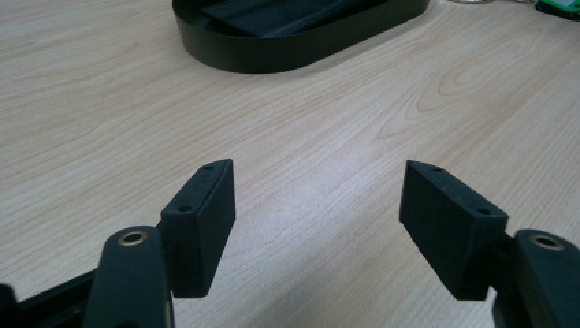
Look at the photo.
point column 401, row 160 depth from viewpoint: 181 mm
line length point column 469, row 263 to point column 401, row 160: 118 mm
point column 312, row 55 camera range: 244 mm
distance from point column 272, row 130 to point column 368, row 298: 115 mm
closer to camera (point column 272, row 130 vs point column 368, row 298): point column 368, row 298
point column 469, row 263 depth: 69 mm
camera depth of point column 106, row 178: 169 mm
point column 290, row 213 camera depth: 156 mm
